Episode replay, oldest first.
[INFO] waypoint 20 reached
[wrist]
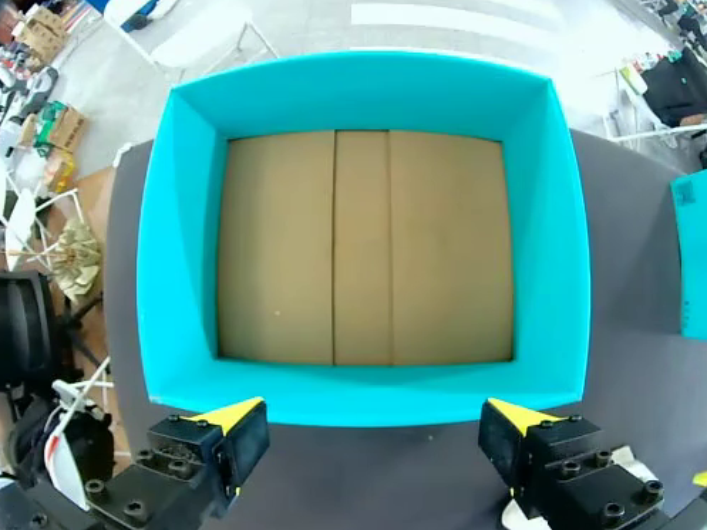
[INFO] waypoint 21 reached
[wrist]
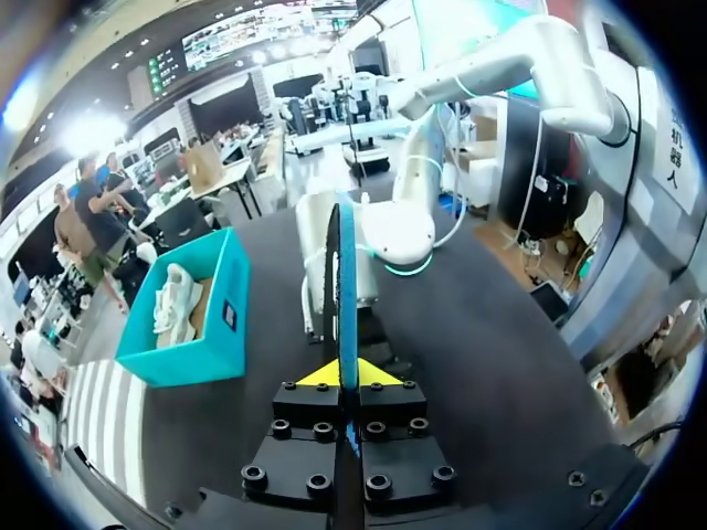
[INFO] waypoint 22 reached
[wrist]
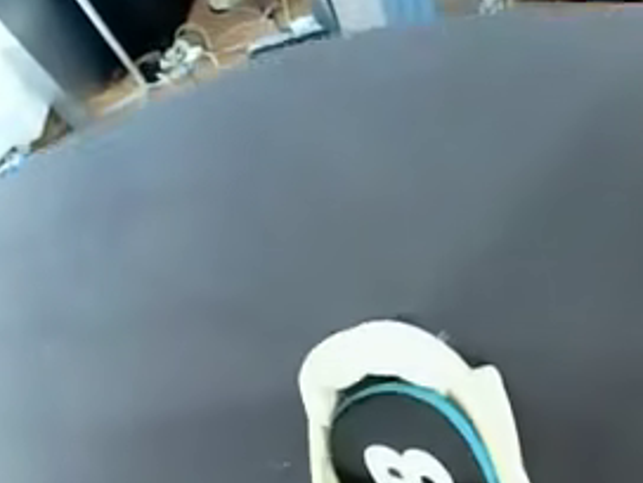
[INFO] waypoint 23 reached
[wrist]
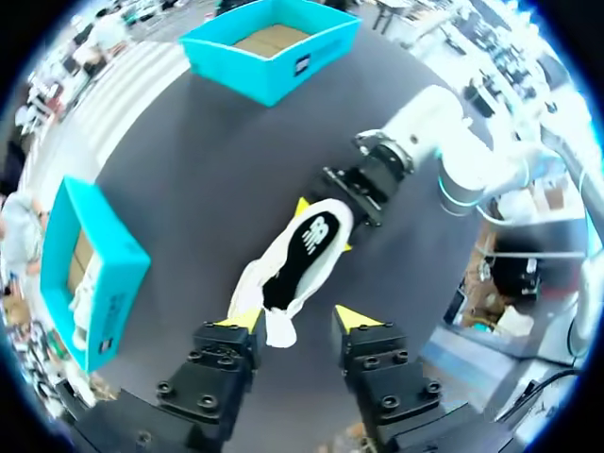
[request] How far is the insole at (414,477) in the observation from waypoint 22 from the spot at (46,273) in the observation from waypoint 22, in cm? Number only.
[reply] 38.4
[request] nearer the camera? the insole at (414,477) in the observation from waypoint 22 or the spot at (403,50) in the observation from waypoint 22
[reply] insole at (414,477) in the observation from waypoint 22
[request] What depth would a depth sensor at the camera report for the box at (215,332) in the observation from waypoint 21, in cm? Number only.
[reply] 35.3
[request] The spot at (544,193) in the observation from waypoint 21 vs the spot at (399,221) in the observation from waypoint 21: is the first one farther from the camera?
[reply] yes
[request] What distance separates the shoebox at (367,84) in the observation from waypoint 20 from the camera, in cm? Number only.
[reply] 25.5
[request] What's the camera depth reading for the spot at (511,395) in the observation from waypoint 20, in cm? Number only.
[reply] 20.4
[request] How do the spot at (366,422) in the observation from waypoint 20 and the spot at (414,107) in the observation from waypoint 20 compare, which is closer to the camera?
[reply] spot at (366,422) in the observation from waypoint 20
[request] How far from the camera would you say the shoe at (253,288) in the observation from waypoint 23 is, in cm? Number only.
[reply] 27.1
